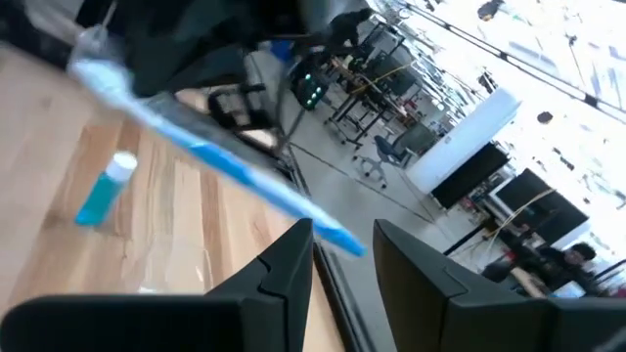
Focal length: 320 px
What is the remaining forward travel for the fingers to reach the blue bottle seen at x=113, y=179?
A) 19.8 cm
B) 11.7 cm
A)

In image terms, is the blue bottle seen at x=113, y=179 left of the end effector?
A) Yes
B) No
A)

